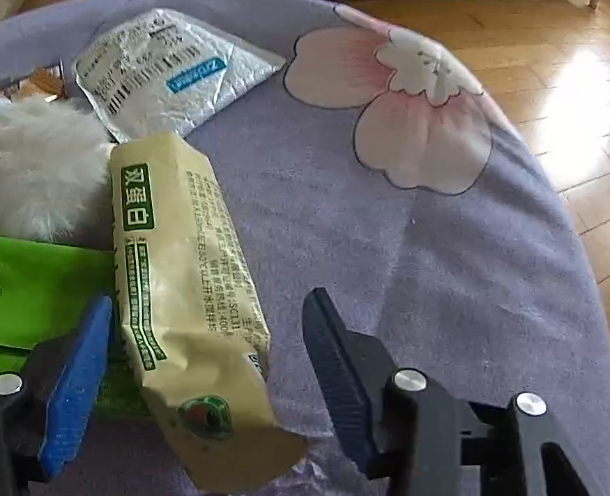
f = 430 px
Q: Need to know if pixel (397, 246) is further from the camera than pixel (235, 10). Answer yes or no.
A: no
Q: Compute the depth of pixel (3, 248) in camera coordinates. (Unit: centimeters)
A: 10.9 cm, roughly.
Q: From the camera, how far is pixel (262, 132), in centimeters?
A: The depth is 20.1 cm.
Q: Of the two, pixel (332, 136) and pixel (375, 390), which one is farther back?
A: That's pixel (332, 136).
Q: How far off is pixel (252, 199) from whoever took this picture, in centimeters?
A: Around 17.9 cm.
